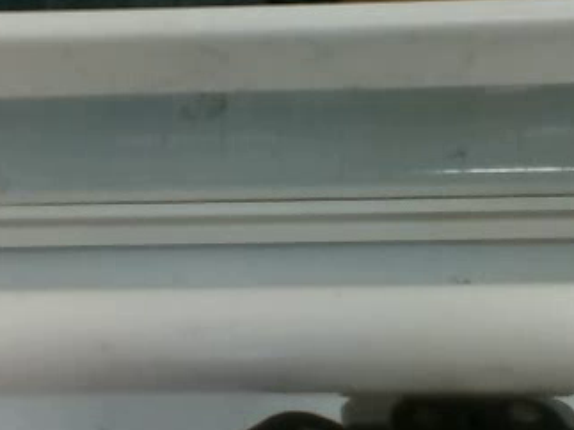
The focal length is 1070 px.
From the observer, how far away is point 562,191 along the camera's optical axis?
0.409 meters

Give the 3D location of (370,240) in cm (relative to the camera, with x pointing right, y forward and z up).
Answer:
(3.3, 42.9, -1.0)

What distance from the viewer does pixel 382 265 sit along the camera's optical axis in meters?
0.427

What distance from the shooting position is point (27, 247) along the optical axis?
43.8 cm

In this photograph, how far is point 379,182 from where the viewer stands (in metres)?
0.404

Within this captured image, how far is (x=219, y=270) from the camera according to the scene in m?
0.428

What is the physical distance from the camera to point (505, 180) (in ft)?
1.324

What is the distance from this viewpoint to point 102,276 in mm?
429

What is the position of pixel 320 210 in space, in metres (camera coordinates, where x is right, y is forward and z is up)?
(0.013, 0.414, 0.002)

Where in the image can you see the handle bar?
(258, 343)

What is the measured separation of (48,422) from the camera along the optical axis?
39.8 centimetres
